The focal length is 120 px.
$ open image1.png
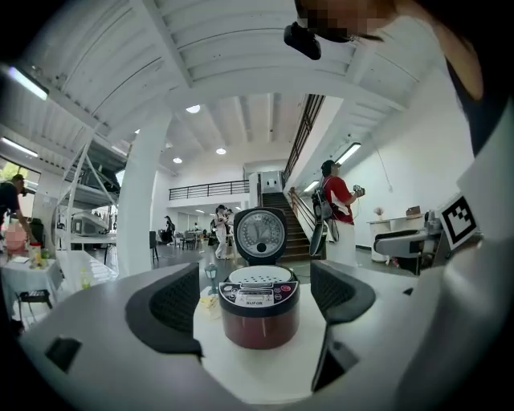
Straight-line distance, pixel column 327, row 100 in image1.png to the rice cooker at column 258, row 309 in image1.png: 8 ft.
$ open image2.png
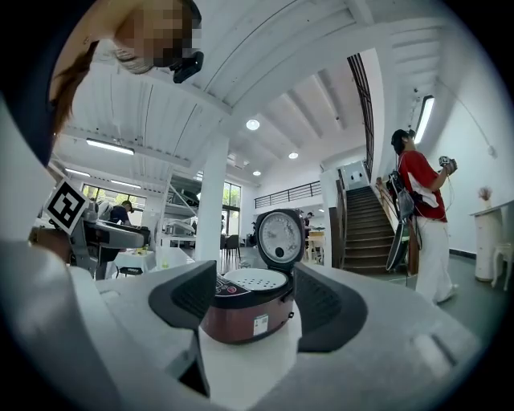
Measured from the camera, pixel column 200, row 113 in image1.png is 13 ft away.
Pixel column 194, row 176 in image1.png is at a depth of 22 ft.
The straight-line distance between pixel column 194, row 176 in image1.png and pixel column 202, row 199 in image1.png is 5 ft.
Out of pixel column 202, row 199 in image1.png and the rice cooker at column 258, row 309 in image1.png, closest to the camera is the rice cooker at column 258, row 309 in image1.png.
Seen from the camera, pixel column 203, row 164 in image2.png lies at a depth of 9 ft.
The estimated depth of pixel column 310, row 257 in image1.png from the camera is 8 ft.
